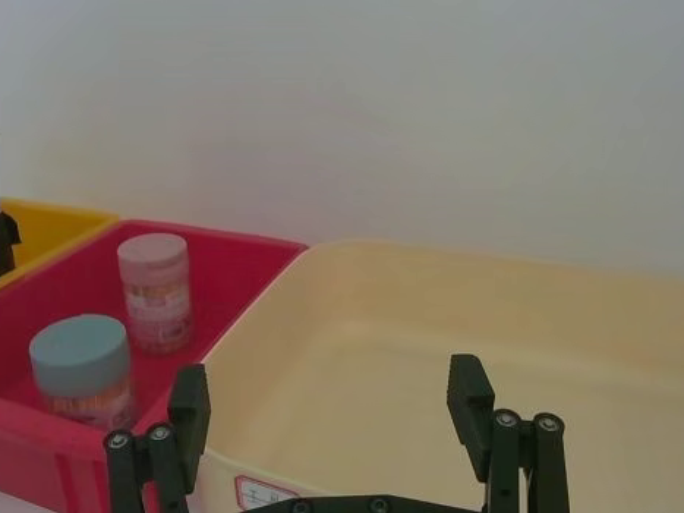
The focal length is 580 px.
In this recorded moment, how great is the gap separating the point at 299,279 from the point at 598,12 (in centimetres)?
26.1

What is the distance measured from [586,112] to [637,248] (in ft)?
0.358

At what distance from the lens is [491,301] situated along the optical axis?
411mm

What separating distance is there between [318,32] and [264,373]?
25.6 centimetres

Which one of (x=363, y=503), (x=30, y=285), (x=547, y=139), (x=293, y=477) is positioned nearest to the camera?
(x=363, y=503)

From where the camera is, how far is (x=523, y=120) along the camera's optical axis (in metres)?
0.422

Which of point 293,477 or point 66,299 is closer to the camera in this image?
point 293,477

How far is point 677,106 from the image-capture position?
396 millimetres

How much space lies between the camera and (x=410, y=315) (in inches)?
16.92

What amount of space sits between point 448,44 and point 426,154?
0.265ft

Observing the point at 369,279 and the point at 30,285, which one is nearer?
the point at 30,285

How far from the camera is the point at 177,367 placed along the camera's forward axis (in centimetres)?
39.8

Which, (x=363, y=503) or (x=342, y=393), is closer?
(x=363, y=503)

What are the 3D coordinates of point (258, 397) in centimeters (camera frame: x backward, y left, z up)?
(-34.3, 5.0, -8.5)

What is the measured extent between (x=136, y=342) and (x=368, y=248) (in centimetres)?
18.1

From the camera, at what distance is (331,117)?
0.459 meters

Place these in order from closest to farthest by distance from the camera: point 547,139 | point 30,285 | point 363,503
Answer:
point 363,503 < point 30,285 < point 547,139

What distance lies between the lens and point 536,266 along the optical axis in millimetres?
393

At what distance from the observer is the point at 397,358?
412mm

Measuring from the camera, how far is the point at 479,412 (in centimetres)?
15.7

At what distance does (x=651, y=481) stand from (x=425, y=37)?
0.312 meters

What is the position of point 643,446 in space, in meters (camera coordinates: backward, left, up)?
(-0.342, -0.173, -0.109)

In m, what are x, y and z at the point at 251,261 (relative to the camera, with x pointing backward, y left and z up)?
(-0.438, 0.070, -0.004)
